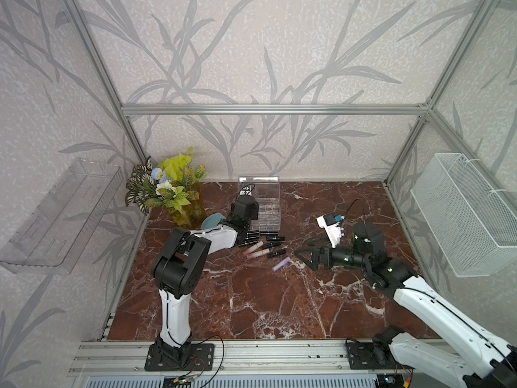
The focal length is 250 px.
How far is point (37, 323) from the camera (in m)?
0.636
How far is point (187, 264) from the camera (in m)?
0.529
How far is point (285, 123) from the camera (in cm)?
103.9
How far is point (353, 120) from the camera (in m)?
1.038
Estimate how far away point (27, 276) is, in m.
0.613
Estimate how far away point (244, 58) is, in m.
0.846
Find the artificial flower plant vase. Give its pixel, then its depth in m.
(173, 184), 0.908 m
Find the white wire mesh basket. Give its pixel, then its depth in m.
(480, 238), 0.617 m
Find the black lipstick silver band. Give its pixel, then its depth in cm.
(272, 255), 96.7 cm
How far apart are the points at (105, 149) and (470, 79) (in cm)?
127.5
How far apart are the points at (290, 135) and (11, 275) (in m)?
0.985
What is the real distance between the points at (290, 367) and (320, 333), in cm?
13.9
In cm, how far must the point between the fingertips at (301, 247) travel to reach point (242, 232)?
18.3
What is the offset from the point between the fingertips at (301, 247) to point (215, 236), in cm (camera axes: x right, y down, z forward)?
-23.5, -4.7, -10.3
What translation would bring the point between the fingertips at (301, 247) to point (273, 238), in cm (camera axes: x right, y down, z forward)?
-7.0, 1.5, 27.2
